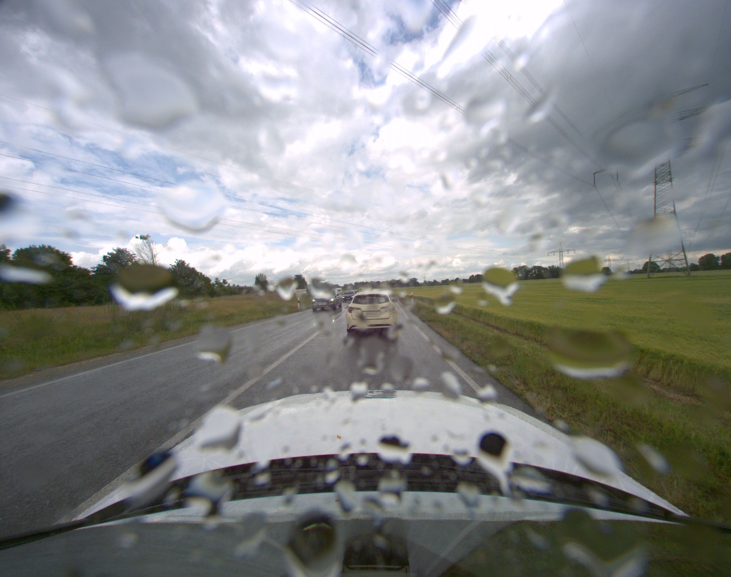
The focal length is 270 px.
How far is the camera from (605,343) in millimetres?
7444

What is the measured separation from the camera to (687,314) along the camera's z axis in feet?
42.9

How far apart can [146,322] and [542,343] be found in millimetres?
15890

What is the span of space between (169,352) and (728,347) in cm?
1392

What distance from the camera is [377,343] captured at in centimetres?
791

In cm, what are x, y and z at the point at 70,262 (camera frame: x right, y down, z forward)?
(-5592, -457, 5094)

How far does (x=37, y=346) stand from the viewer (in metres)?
2.83

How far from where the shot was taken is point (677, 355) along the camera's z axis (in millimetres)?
5649

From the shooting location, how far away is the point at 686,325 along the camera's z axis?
9.90m

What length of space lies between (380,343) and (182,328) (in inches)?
402

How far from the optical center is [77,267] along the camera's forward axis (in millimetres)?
52998

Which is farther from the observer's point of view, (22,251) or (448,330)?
(22,251)

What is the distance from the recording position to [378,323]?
844 centimetres

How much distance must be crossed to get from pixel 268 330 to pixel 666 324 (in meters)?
15.3

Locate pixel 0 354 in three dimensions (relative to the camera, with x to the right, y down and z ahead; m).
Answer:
(-3.43, 0.62, 2.53)

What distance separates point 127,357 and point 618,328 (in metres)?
14.7

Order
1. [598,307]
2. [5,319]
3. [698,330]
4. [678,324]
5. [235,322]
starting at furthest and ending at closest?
[598,307] > [235,322] > [678,324] > [698,330] > [5,319]

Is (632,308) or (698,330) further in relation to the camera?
(632,308)

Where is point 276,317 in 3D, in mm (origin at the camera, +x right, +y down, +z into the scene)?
(-5546, 1810, 16144)

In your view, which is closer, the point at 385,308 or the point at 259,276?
the point at 385,308

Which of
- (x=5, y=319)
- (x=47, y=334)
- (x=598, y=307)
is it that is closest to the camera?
(x=5, y=319)

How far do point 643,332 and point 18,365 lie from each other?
13481 millimetres

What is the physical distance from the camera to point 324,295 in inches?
850
